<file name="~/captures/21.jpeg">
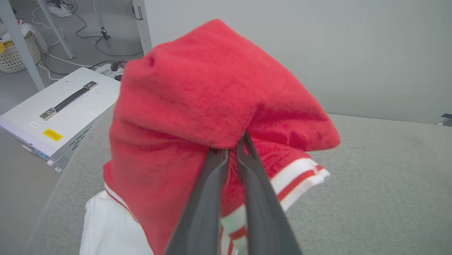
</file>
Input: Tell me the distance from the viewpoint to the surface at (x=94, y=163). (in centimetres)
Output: 25.0
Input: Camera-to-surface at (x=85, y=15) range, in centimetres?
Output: 117.1
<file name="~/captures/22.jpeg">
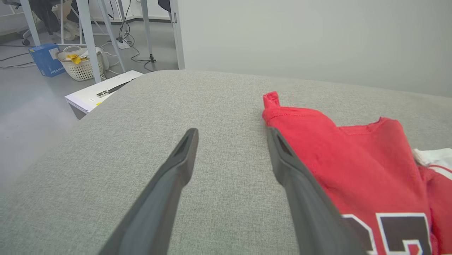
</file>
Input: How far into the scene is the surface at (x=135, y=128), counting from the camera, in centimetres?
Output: 25.4
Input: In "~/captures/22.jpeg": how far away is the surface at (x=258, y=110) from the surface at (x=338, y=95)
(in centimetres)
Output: 18.4
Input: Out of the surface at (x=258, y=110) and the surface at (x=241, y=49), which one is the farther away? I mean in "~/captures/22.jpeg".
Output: surface at (x=241, y=49)
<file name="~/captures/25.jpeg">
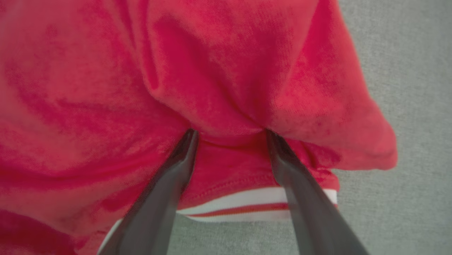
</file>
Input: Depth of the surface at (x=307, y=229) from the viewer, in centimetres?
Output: 5.9
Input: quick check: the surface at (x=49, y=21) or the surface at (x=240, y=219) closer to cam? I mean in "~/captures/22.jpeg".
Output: surface at (x=240, y=219)
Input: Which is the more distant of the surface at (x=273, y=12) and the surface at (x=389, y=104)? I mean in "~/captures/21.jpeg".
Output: surface at (x=389, y=104)
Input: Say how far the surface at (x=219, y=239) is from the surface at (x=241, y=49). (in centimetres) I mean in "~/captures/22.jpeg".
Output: 58.1
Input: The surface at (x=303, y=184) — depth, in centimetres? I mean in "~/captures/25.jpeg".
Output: 7.0
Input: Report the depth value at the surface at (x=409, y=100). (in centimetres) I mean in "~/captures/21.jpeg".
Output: 56.6
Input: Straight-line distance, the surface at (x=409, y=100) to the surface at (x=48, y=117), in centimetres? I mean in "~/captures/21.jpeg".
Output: 114.3
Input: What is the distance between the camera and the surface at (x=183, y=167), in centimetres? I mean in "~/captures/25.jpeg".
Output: 7.9
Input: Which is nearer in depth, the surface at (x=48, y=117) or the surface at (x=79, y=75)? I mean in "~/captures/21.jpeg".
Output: surface at (x=48, y=117)
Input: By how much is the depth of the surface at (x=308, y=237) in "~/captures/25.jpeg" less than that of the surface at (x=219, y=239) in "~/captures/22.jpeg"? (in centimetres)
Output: 9.6
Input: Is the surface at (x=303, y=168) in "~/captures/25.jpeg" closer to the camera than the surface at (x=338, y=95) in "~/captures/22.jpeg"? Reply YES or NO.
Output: YES.
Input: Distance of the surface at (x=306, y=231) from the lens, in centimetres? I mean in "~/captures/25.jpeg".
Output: 5.9
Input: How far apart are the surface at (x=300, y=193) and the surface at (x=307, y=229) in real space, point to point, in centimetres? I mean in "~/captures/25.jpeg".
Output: 1.3
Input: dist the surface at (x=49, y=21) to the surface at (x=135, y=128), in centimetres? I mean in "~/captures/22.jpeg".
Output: 213.6
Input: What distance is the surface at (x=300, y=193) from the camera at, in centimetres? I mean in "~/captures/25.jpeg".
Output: 6.8
